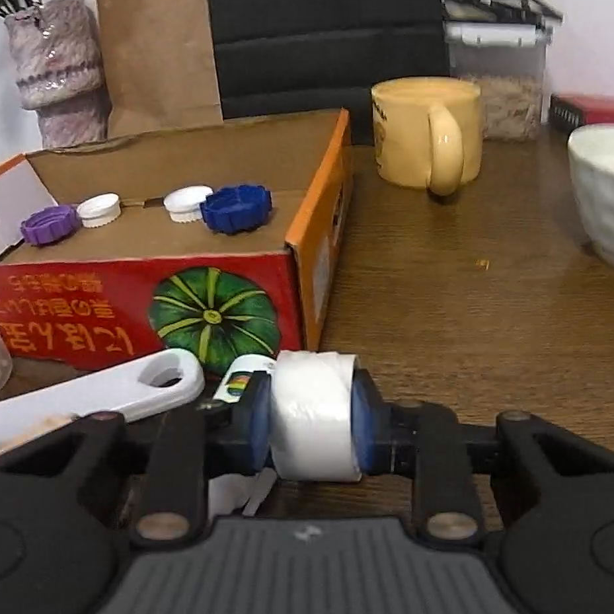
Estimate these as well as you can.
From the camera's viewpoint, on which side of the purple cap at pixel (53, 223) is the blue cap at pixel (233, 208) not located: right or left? left
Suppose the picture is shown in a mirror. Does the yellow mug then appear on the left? yes
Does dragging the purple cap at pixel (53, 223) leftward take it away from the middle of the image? yes
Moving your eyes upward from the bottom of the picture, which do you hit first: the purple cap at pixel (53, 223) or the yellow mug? the purple cap
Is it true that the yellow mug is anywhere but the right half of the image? no
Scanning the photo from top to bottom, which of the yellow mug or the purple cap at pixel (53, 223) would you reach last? the purple cap
